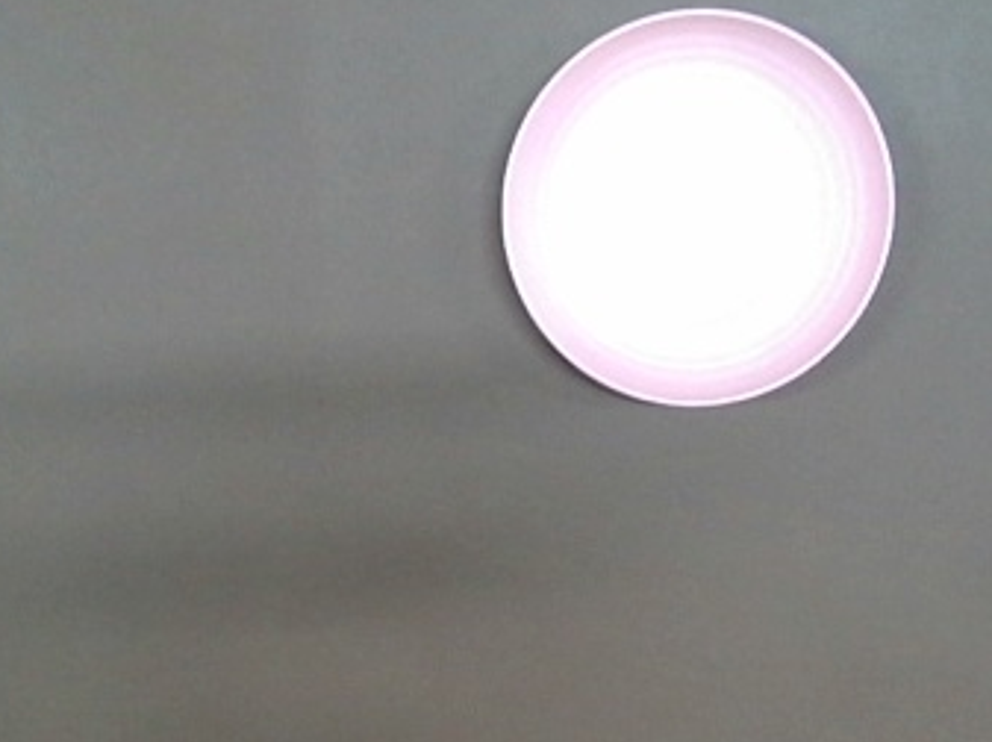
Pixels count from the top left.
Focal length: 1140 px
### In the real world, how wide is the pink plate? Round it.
20 centimeters.

